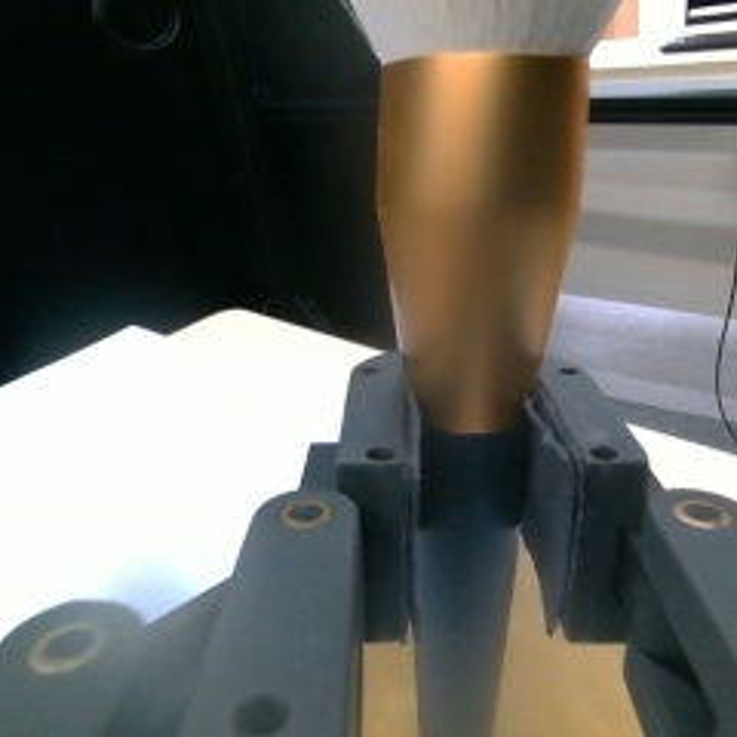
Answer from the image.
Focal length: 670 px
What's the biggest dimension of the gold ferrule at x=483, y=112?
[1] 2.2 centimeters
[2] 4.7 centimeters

2

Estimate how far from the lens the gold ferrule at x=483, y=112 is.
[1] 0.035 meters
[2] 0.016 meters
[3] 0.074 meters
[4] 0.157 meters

3

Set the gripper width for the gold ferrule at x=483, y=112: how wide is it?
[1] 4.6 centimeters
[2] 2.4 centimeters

2

